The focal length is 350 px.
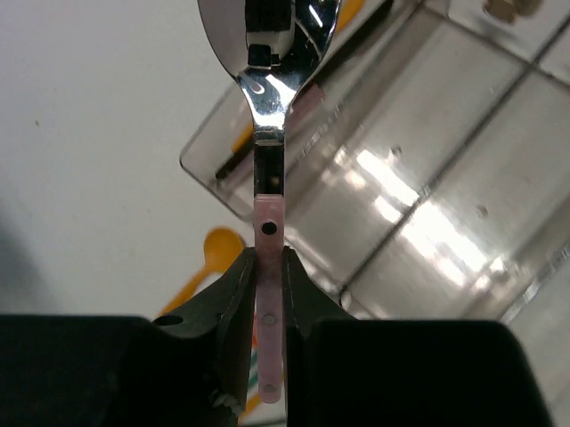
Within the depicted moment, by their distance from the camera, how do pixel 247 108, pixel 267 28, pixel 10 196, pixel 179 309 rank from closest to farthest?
1. pixel 179 309
2. pixel 267 28
3. pixel 247 108
4. pixel 10 196

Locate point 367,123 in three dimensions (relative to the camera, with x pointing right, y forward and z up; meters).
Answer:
(0.068, 0.287, 0.079)

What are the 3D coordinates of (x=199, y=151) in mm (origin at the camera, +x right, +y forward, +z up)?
(-82, 330, 64)

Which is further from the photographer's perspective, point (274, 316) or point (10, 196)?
point (10, 196)

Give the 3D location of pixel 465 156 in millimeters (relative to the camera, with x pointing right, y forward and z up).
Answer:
(138, 265, 48)

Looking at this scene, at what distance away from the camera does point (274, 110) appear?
0.437ft

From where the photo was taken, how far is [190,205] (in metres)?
0.328

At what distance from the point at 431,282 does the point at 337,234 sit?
0.080m

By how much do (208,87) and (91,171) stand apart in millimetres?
154

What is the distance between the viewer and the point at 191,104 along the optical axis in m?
0.338

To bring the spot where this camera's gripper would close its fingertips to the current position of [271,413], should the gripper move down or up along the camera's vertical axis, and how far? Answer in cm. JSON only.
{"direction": "down", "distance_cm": 14.6}

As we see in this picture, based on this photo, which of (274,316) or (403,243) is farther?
(403,243)

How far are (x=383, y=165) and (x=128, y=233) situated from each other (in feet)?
0.818

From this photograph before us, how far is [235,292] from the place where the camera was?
0.096 meters

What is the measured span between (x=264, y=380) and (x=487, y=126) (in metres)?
0.241

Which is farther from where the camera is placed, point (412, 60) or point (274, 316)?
point (412, 60)

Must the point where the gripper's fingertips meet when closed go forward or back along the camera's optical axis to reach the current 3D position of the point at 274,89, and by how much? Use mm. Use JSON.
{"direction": "back", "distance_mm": 18}

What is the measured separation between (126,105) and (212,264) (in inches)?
7.63

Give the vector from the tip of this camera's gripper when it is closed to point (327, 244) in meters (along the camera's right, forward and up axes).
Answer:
(0.041, 0.138, -0.004)

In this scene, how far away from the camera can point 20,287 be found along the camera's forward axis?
377 mm

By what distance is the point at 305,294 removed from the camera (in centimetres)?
9.4

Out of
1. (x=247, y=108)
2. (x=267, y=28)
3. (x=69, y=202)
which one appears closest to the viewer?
(x=267, y=28)

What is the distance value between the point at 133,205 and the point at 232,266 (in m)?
0.265

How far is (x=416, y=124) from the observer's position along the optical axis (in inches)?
10.89

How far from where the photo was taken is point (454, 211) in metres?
0.264

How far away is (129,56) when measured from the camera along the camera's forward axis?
0.364 metres

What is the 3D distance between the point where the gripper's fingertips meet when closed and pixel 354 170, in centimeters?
16.1
